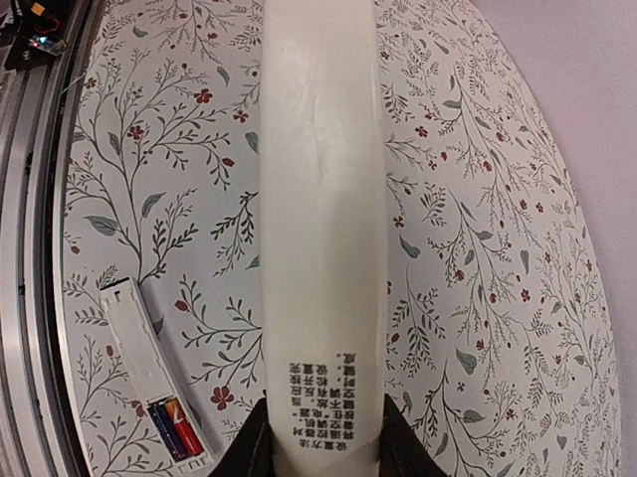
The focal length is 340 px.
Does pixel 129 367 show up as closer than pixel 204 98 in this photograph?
Yes

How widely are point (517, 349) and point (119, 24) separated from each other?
606 millimetres

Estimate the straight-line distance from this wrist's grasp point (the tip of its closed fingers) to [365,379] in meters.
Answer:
0.032

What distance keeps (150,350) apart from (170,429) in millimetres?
59

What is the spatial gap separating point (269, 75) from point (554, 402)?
18.66 inches

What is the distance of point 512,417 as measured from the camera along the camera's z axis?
302mm

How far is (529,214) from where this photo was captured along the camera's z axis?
1.317 feet

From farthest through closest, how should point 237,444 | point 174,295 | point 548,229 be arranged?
point 548,229 → point 174,295 → point 237,444

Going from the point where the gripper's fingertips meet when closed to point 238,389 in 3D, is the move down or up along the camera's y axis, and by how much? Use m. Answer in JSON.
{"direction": "down", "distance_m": 0.066}

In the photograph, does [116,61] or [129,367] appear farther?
[116,61]

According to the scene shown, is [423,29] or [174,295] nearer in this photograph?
[174,295]

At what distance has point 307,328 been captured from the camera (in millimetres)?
72

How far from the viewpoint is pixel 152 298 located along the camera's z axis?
0.241 m

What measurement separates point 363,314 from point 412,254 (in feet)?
0.867

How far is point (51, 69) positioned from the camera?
264 millimetres

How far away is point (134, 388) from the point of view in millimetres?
215

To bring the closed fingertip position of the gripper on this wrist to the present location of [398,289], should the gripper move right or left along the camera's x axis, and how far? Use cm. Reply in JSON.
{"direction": "right", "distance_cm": 7.1}

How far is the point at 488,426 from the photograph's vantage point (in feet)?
0.951

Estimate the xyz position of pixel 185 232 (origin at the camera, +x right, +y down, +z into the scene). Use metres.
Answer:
(-0.110, -0.003, 0.265)

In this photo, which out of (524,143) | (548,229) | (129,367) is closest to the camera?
(129,367)

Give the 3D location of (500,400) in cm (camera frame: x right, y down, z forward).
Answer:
(19.5, 17.9, 30.4)

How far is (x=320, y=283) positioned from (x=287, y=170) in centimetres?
2.6

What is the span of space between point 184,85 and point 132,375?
273mm

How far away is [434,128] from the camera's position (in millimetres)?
390

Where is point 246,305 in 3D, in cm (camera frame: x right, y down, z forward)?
(-5.9, 5.5, 26.2)

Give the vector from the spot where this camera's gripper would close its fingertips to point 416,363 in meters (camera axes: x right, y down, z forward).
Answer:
(0.087, 0.065, 0.196)

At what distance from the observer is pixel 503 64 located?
520 millimetres
